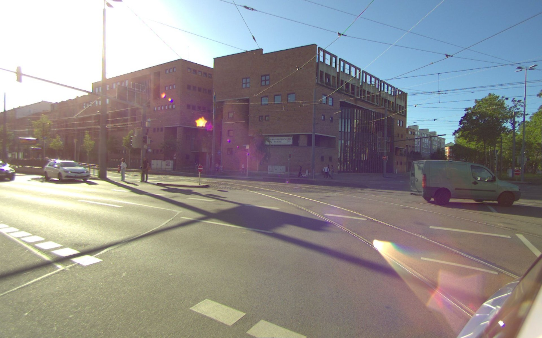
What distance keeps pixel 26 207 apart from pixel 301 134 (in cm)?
3900

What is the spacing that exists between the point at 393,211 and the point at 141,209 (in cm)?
815

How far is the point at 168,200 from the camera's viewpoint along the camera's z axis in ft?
36.2

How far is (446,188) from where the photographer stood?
11575 millimetres

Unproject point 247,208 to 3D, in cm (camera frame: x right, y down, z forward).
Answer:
(-64, 136, 925)

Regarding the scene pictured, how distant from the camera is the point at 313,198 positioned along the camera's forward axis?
40.3 ft

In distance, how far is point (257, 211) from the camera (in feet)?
28.8

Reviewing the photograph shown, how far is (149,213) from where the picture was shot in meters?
8.24

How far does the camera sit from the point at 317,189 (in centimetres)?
1692

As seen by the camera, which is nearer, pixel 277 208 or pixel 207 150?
pixel 277 208

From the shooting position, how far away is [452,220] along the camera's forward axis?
7752 millimetres

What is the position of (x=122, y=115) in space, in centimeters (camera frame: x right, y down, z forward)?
(-3503, -1175, 6795)

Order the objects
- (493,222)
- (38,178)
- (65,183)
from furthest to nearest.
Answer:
(38,178) → (65,183) → (493,222)

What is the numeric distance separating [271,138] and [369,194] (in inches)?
1337

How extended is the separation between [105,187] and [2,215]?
8.75 m

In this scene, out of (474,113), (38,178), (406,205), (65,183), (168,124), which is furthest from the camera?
(168,124)

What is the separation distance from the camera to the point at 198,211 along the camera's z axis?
868 centimetres

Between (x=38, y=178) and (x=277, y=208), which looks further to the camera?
(x=38, y=178)

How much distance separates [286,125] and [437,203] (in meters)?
36.1

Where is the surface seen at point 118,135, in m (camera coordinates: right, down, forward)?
(-35.54, -7.01, 66.80)

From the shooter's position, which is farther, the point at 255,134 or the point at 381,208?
the point at 255,134

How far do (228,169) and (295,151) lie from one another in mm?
13914

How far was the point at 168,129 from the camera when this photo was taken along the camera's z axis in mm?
58484
